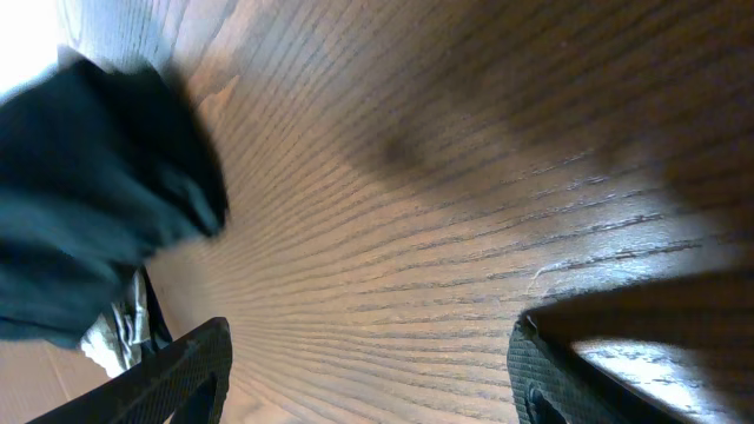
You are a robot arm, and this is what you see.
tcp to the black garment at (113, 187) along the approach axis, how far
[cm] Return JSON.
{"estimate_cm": 11.1}
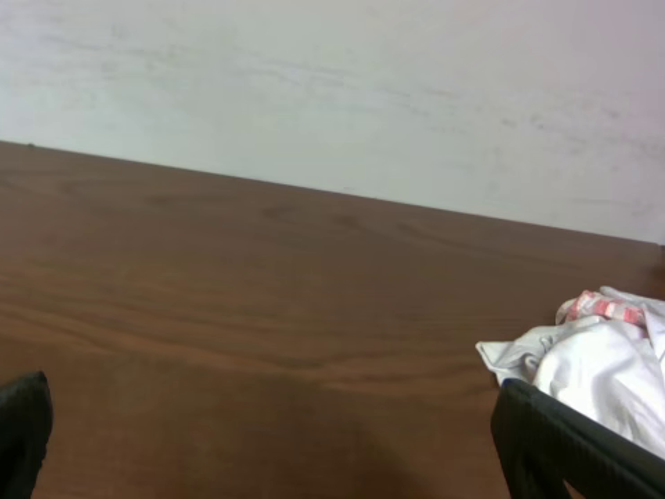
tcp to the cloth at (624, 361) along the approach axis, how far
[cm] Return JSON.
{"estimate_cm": 17.5}
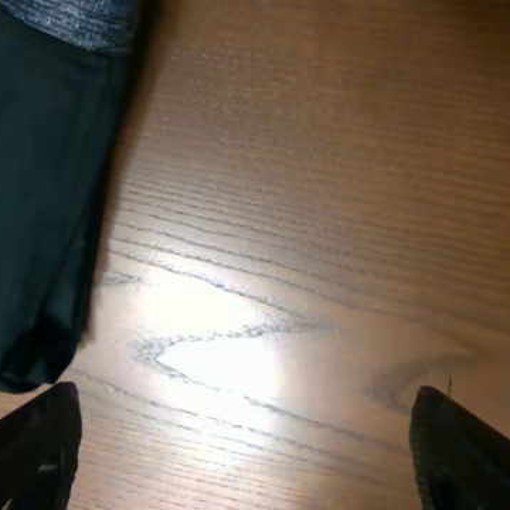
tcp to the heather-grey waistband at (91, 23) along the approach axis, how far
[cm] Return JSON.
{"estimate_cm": 17.7}
